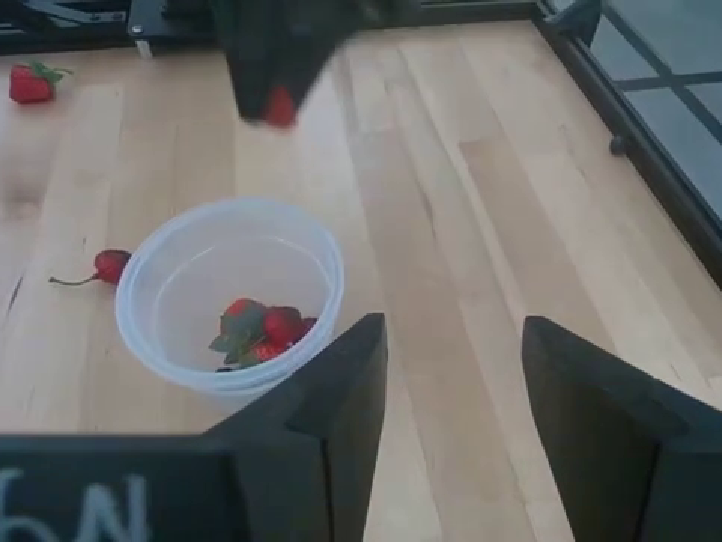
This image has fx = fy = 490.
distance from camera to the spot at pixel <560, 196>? 38.8 centimeters
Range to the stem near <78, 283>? 34.9 centimeters
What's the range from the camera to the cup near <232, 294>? 30.3 centimeters
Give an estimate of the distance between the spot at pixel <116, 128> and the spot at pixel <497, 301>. 35.9 centimeters
